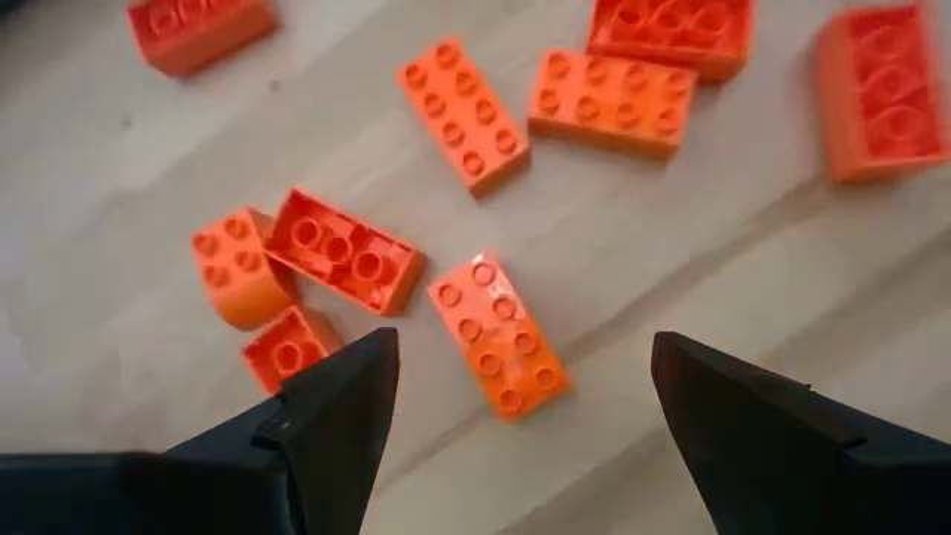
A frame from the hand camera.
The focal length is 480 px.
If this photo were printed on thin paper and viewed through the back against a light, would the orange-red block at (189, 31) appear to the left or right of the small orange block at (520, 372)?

right

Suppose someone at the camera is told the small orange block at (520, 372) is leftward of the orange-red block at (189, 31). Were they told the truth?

no

